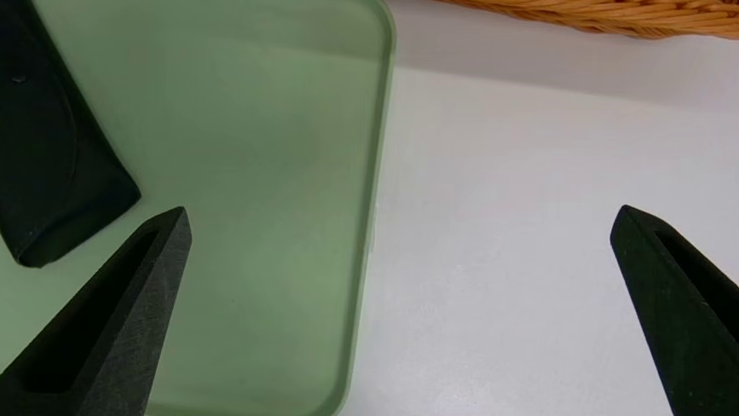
### Looking at this photo, what's the depth of the spot at pixel (141, 310) (mm)? Answer in a sentence.
In camera coordinates, the spot at pixel (141, 310) has a depth of 90 mm.

### I want to know how far the spot at pixel (205, 160) is from the camera. Report lengths in mm. Answer in a sentence.
From where the picture was taken, the spot at pixel (205, 160) is about 333 mm away.

### The spot at pixel (333, 349) — depth (mm)? Answer in a sentence.
The spot at pixel (333, 349) appears at a camera distance of 327 mm.

### What depth would a depth sensor at the camera report for the spot at pixel (534, 401) (mm)? Answer in a sentence.
Relative to the camera, the spot at pixel (534, 401) sits at a depth of 336 mm.

### How much distance separates the camera from the spot at pixel (620, 26) (mm)? Answer in a sentence.
The picture puts the spot at pixel (620, 26) at a depth of 344 mm.

